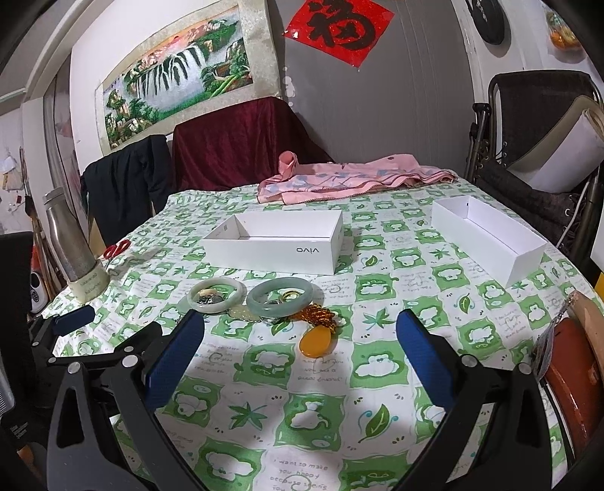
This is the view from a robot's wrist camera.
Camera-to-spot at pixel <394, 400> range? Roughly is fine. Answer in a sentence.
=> The camera is separated from the spot at pixel <394, 400> by 13 centimetres.
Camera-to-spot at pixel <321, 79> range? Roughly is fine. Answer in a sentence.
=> The camera is separated from the spot at pixel <321, 79> by 71 centimetres.
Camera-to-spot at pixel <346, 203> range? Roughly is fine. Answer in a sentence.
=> The camera is separated from the spot at pixel <346, 203> by 47 centimetres.
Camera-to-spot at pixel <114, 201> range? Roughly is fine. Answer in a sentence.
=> The camera is separated from the spot at pixel <114, 201> by 79 centimetres.
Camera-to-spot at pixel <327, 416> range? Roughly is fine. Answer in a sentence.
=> The camera is separated from the spot at pixel <327, 416> by 13 centimetres.
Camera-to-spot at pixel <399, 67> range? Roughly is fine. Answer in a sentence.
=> The camera is separated from the spot at pixel <399, 67> by 62 centimetres.
